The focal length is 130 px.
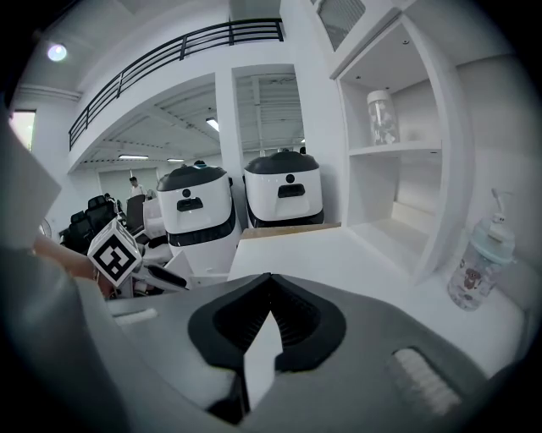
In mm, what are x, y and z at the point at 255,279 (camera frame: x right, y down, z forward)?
(-13, 54, 94)

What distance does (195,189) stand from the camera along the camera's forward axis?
704mm

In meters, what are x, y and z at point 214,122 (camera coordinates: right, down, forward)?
(-1.212, -1.903, 2.254)

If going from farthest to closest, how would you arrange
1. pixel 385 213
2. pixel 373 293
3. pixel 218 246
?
pixel 218 246
pixel 385 213
pixel 373 293

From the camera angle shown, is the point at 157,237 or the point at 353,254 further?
the point at 157,237

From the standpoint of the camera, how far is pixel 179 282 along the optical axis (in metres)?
0.227

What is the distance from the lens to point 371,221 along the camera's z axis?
38.9 centimetres

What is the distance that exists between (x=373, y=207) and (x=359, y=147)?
8.29 inches

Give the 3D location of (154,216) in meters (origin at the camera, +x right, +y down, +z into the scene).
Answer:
(-1.318, 0.052, 1.137)

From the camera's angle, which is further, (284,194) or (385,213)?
(284,194)

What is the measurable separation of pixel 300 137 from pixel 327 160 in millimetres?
3842

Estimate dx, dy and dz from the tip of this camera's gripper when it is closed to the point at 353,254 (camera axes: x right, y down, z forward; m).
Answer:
(0.209, 0.054, 0.168)

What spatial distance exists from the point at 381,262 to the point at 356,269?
0.067m

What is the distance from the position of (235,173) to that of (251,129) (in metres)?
3.051

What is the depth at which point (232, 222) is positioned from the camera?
893mm

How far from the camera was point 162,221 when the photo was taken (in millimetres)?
1162

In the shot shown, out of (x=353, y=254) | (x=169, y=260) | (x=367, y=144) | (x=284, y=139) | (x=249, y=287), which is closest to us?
(x=249, y=287)

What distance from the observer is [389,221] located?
0.371 m

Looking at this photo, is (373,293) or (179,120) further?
(179,120)

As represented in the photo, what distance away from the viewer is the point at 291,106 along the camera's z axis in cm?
249.0

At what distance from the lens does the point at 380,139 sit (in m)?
0.221

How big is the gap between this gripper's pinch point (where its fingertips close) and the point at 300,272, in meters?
0.182

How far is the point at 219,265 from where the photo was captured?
86.3cm

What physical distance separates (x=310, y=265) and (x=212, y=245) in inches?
28.98

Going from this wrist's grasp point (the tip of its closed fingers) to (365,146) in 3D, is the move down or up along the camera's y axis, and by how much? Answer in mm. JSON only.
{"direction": "up", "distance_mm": 246}

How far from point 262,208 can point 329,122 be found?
778mm

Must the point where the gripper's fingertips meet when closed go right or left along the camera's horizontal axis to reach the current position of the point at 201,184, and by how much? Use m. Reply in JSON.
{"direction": "left", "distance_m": 0.424}
